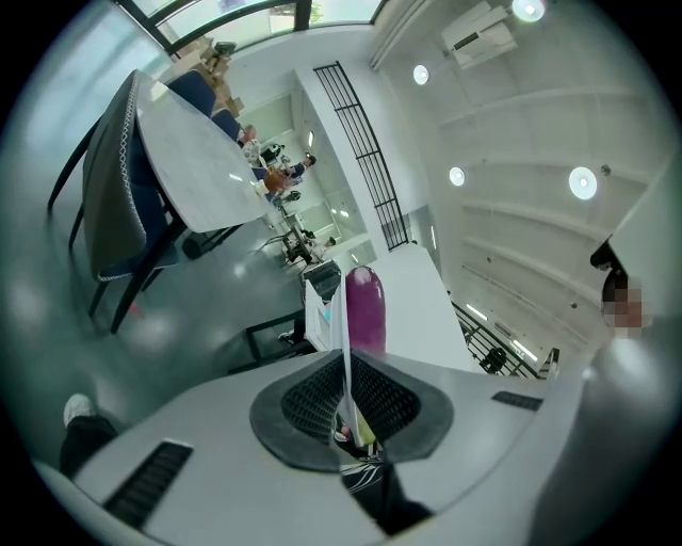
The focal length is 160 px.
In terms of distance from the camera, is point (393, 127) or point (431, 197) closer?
point (393, 127)

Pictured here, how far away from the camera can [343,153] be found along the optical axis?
385.3cm

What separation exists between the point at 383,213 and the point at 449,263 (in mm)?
3875

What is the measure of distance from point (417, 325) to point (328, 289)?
1947 millimetres

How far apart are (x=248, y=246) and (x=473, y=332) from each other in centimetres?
545.8

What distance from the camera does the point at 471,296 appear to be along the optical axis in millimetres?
6612

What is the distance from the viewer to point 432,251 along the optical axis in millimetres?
6694

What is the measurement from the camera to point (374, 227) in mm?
4939

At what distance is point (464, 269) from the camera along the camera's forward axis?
6.407m

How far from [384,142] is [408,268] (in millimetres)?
3865

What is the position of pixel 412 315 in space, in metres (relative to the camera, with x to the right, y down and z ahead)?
(1.363, 0.857, 2.962)

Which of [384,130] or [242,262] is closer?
[242,262]

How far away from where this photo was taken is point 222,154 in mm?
631

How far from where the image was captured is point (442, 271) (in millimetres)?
6362

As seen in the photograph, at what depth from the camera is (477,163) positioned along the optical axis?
135.93 inches

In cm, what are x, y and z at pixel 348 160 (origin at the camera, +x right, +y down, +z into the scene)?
(15.3, -310.3, 397.2)

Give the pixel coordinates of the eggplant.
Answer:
(364, 310)

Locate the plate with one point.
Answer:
[343,342]

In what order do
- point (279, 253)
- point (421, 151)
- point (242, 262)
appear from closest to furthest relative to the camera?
point (242, 262)
point (279, 253)
point (421, 151)
